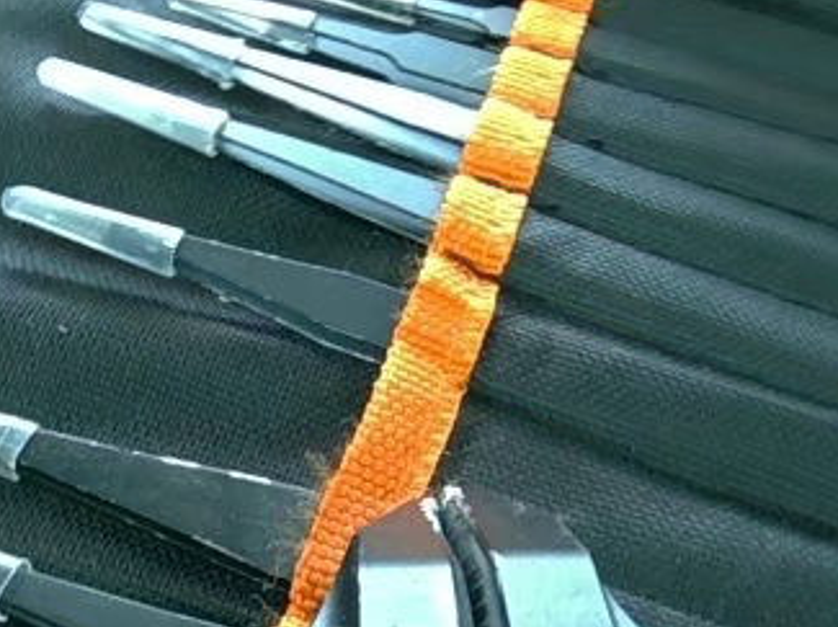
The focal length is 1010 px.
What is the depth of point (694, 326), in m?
0.125
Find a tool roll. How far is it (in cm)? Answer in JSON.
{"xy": [715, 310], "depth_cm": 12.6}
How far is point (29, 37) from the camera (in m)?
0.142
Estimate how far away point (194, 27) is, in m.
0.145
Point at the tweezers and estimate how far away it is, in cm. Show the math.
Pixel: (400, 199)
Edge pixels: (42, 82), (436, 213)
Apparent size = √((436 - 42)² + (213 - 82)²) = 415 px
True size ≈ 5.8 cm
Distance from the camera = focal length · true size / apparent size = 1010 · 5.8 / 415 = 14.1 cm
